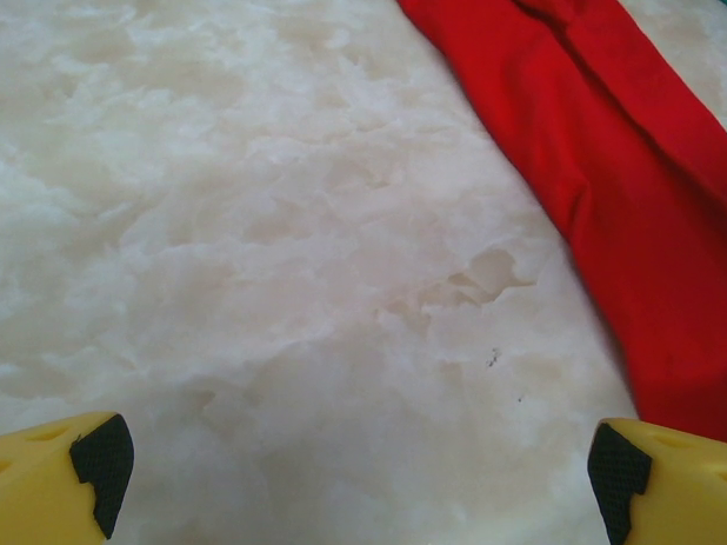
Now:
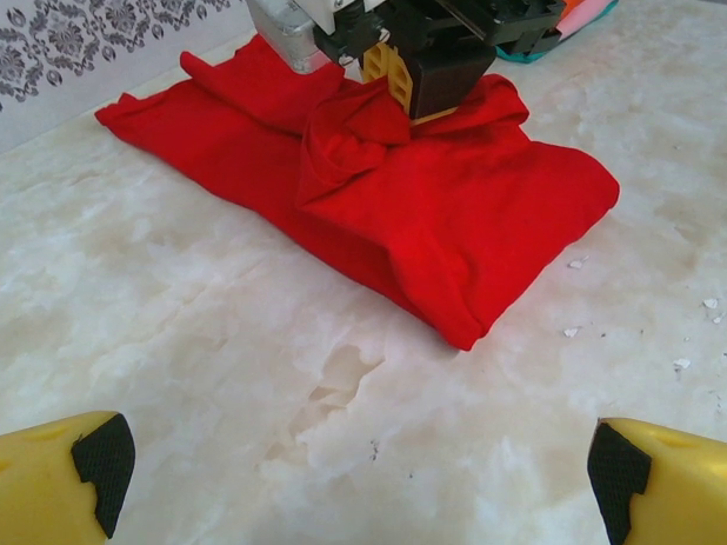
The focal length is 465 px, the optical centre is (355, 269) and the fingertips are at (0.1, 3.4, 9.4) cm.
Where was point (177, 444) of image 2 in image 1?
[307, 251]
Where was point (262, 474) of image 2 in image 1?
[379, 321]
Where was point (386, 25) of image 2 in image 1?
out of view
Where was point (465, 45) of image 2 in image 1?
out of view
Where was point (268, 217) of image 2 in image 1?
[467, 90]
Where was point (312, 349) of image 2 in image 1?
[467, 235]
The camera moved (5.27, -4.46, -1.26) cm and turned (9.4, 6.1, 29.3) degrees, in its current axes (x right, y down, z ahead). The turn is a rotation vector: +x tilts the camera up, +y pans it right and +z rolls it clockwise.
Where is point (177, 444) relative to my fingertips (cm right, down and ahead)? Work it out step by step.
Same point in image 1: (307, 251)
Lens distortion: small
Without the rotation = (307, 251) rotated by (-9.4, -6.1, -29.3) degrees = (274, 364)
Disparity in x = 274 - 177 = 97 px
Pixels from centre = 274 - 355 = -81 px
Depth = (focal length * move right - pixels from centre * move ahead) / disparity = (465 * 5.27 - (-81) * (-1.26)) / 97 = (2450.55 - 102.06) / 97 = 2348.49 / 97 = 24.2 cm
Right of the camera ≈ -9.4 cm
Down from the camera ≈ 9.2 cm
From the fingertips = (right, down, depth) - fingertips = (-9.4, 9.2, 24.2) - (0.1, 3.4, 9.4) = (-9.5, 5.8, 14.8) cm
Between the fingers? no
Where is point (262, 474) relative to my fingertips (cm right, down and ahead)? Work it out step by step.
Same point in image 1: (379, 321)
Lens distortion: small
Without the rotation = (379, 321) rotated by (-9.4, -6.1, -29.3) degrees = (374, 390)
Disparity in x = 374 - 262 = 112 px
Pixels from centre = 374 - 355 = 19 px
Depth = (focal length * move right - pixels from centre * move ahead) / disparity = (465 * 5.27 - 19 * (-1.26)) / 112 = (2450.55 - (-23.94)) / 112 = 2474.49 / 112 = 22.1 cm
Right of the camera = (x - centre x) * depth / focal length = (262 - 355) * 22.1 / 465 = -4.4 cm
Down from the camera = (y - centre y) * depth / focal length = (474 - 269) * 22.1 / 465 = 9.7 cm
From the fingertips = (right, down, depth) - fingertips = (-4.4, 9.7, 22.1) - (0.1, 3.4, 9.4) = (-4.5, 6.3, 12.7) cm
Between the fingers? no
